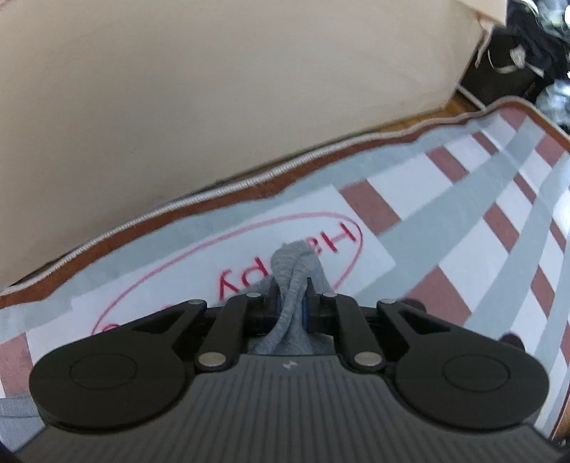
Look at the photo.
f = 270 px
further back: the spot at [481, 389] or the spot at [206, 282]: spot at [206, 282]
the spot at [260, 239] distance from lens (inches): 9.7
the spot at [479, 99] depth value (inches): 18.6
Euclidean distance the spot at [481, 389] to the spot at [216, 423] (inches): 2.4
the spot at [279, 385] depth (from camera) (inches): 2.2
